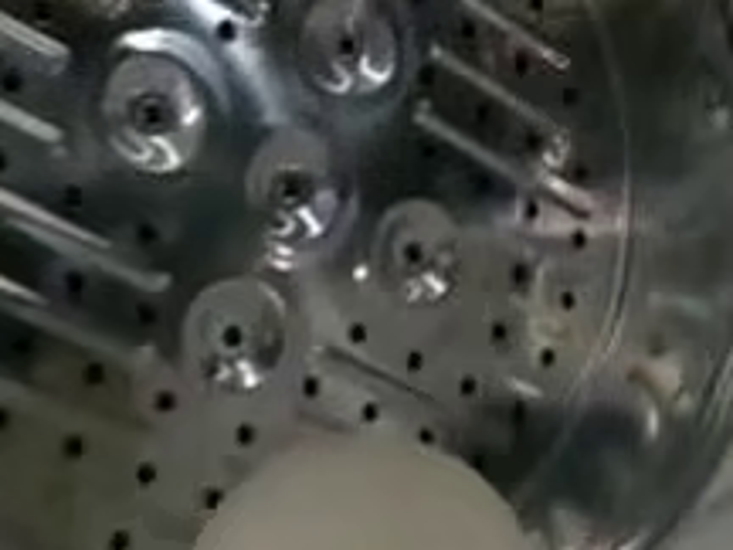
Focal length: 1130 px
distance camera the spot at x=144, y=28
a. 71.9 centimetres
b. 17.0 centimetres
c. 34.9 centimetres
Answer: c
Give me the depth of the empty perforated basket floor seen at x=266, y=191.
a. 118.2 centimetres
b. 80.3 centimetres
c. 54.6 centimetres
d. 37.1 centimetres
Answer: d
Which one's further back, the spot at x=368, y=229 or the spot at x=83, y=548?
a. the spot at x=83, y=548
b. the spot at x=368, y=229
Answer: b
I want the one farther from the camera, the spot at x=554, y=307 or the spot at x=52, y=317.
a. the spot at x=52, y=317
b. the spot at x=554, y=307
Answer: b
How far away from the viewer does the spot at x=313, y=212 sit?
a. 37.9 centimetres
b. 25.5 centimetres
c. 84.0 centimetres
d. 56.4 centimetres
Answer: a
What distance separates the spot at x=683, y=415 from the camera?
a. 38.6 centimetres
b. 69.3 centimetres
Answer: a
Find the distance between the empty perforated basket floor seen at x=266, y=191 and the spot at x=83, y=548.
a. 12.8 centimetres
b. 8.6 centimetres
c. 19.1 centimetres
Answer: a
